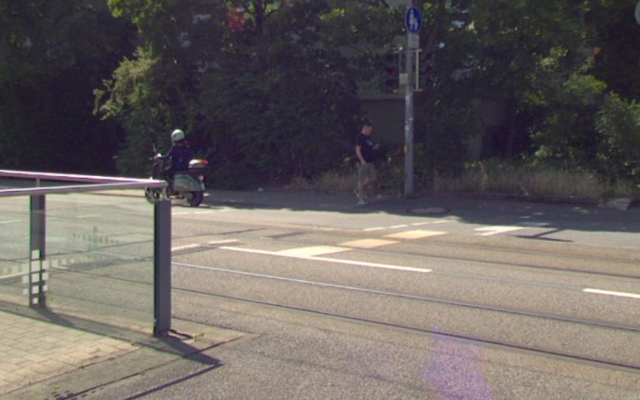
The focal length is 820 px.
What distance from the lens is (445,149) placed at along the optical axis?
19635mm

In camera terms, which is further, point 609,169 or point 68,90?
point 68,90

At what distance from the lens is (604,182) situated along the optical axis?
16.9 metres

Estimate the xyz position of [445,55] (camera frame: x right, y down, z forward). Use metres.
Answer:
(2.96, -3.34, 19.55)

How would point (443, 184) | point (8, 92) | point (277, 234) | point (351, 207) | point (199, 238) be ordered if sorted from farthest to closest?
point (8, 92) > point (443, 184) > point (351, 207) > point (277, 234) > point (199, 238)

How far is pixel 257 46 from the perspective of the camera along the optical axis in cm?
2058

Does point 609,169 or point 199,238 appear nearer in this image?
point 199,238

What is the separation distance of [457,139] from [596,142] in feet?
10.8

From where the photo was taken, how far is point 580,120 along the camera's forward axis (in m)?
24.0

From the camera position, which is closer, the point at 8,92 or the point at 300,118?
the point at 300,118

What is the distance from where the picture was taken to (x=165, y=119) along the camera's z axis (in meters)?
25.5

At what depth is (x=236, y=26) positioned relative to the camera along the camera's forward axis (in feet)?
90.9

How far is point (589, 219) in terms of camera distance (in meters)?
14.3

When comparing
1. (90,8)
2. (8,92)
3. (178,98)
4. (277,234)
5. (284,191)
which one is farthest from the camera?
(90,8)

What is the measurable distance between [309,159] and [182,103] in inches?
168

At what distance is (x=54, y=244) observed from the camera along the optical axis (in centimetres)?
974

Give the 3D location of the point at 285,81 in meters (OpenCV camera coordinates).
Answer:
(-0.87, -2.87, 20.24)

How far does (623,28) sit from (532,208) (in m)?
9.96

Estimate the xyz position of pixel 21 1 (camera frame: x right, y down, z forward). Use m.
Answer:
(-12.01, -7.70, 31.89)

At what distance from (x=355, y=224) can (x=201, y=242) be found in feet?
12.7

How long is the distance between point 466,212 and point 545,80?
5910 millimetres

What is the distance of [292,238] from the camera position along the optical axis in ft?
33.1

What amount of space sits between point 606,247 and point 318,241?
328cm
